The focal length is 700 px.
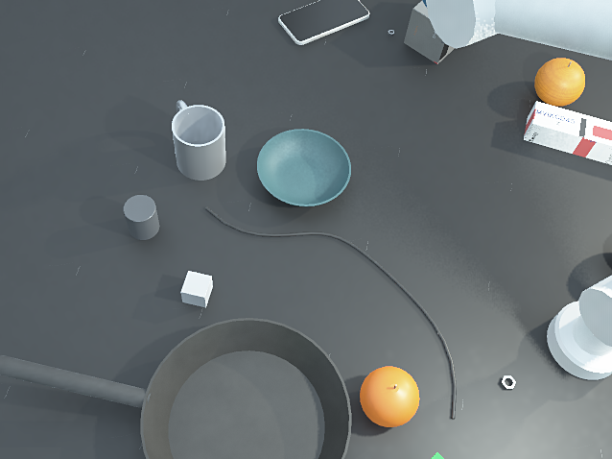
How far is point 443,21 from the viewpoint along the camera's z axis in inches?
26.92

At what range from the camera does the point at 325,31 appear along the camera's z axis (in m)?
1.173

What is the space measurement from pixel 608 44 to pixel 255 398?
1.794 feet

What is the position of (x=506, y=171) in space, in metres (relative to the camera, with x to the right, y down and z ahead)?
(0.303, -0.088, 1.062)

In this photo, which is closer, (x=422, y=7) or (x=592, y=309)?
(x=592, y=309)

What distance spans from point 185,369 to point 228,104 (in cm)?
43.4

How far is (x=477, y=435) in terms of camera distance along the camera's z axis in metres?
0.854

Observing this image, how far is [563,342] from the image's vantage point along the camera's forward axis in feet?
2.910

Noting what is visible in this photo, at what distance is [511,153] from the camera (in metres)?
1.081

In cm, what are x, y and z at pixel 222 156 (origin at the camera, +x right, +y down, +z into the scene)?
(-11.9, -10.4, 99.5)

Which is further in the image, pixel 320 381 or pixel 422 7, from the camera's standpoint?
pixel 422 7

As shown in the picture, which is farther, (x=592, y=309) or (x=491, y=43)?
(x=491, y=43)

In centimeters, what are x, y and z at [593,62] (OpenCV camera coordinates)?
(48.9, -28.3, 119.4)

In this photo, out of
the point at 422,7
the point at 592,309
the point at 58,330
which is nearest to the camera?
the point at 592,309

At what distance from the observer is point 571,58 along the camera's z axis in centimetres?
119.5

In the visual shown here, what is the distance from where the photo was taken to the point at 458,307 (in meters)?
0.939

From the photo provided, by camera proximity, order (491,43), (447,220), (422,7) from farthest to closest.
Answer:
1. (491,43)
2. (422,7)
3. (447,220)

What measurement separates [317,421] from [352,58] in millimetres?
605

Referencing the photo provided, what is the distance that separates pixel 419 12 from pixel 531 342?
1.777 ft

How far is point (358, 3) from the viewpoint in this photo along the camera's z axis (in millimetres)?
1213

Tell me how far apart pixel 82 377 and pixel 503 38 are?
2.875 ft

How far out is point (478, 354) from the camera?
2.976ft

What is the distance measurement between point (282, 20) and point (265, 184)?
0.350 meters
